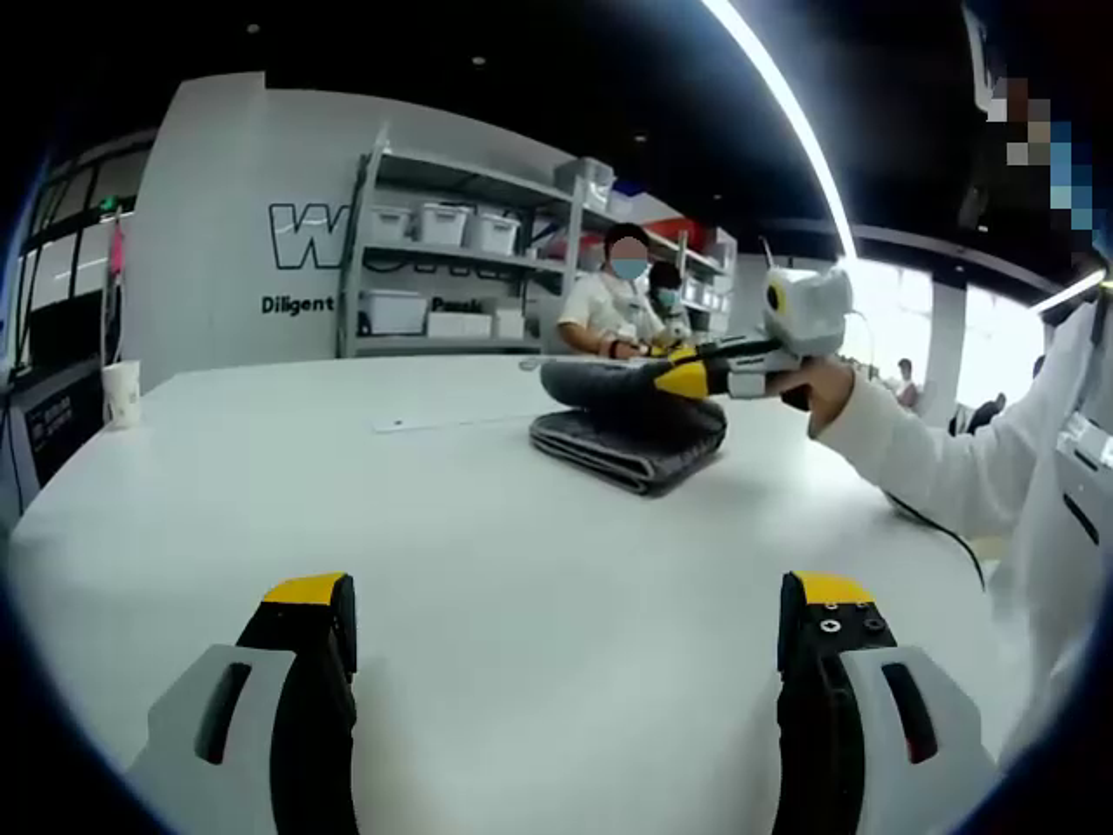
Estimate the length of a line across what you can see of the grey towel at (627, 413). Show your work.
True span ≈ 10.5 cm
Edges: (600, 475), (646, 373)
Span in pixels = √((646 − 600)² + (475 − 373)²) = 112 px
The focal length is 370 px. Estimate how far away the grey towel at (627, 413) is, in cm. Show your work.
Distance = focal length × true span / span in pixels = 370 × 10.5 / 112 = 34.7 cm
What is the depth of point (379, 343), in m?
1.97
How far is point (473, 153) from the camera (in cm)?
242.0
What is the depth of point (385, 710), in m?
0.09
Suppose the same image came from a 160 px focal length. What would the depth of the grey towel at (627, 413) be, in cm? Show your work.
Distance = focal length × true span / span in pixels = 160 × 10.5 / 112 = 15.0 cm
